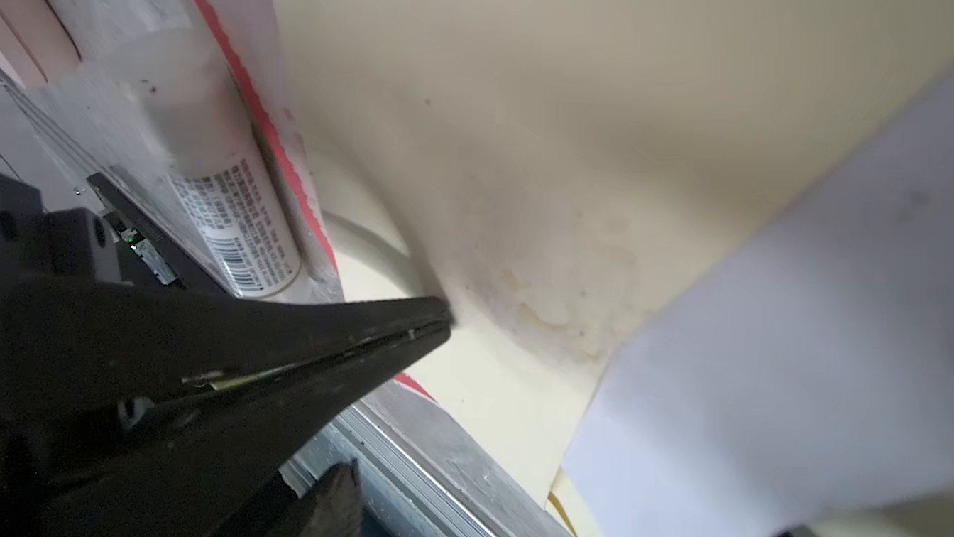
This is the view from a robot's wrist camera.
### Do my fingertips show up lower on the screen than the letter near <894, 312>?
Yes.

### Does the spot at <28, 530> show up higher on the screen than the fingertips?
No.

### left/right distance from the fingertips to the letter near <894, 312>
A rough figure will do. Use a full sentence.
With respect to the gripper tips, the lateral displacement of the letter near <894, 312> is 4cm to the right.

